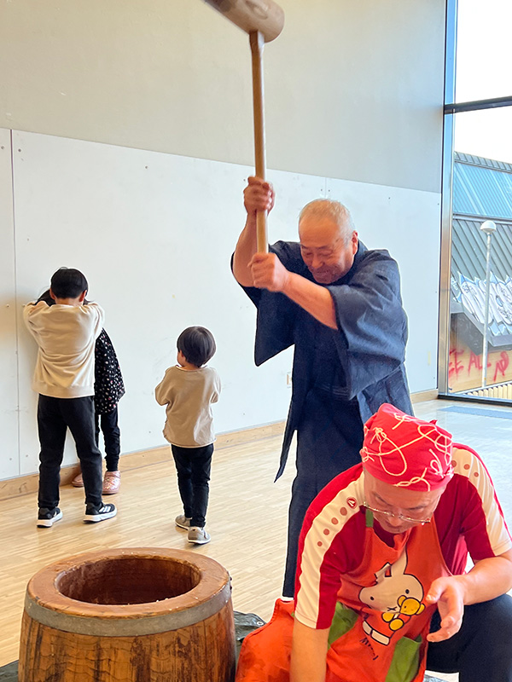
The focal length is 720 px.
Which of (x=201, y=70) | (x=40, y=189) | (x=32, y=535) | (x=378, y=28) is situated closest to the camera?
(x=32, y=535)

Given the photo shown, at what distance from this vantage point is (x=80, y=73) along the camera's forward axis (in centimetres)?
383

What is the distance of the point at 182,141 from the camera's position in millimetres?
4379

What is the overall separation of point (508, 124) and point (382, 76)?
1.35 meters

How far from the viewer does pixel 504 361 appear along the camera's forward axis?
6.83 meters

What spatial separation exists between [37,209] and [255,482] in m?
1.85

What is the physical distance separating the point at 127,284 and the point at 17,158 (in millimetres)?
899

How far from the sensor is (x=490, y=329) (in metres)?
6.86

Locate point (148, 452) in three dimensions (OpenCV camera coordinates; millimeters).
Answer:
(-639, 659, 4270)

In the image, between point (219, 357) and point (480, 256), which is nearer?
point (219, 357)

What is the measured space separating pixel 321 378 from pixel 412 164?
5.14 m

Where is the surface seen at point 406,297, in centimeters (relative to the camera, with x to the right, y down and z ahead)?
(134, -38, 643)

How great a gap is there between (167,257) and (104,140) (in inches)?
30.1

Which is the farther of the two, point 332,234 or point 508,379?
point 508,379

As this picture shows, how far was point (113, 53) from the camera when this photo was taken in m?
3.97

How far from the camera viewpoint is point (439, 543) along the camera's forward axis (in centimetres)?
135

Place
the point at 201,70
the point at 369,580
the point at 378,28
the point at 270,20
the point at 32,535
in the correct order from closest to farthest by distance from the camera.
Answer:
the point at 369,580 < the point at 270,20 < the point at 32,535 < the point at 201,70 < the point at 378,28

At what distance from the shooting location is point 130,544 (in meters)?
3.04

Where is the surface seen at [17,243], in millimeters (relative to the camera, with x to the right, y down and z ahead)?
(-1200, -492, 3631)

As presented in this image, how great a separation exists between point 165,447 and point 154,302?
888 mm

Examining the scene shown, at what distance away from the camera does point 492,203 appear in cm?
671

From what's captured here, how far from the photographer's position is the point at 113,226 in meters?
4.03
